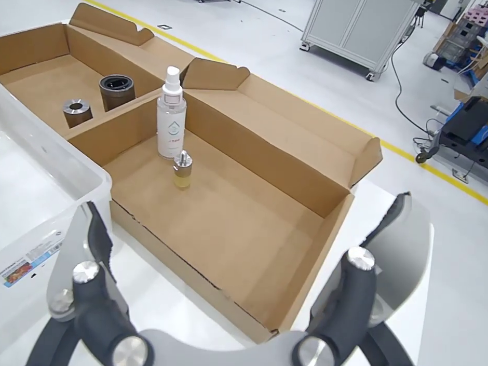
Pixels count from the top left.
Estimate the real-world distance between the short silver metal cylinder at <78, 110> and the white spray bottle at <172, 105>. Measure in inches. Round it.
I get 6 inches.
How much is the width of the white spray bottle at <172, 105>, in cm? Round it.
4 centimetres or so.
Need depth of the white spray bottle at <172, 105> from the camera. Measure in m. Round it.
0.33 metres from the camera.
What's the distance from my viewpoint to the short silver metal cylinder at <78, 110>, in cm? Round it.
About 36 centimetres.
